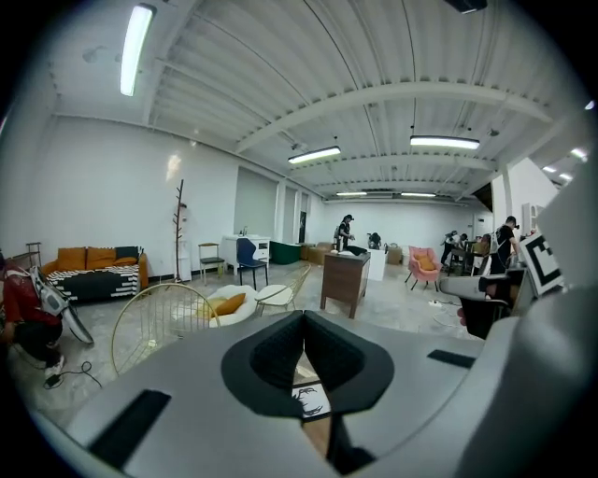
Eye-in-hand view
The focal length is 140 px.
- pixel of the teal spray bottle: Can't see any teal spray bottle
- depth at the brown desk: 1.5 metres
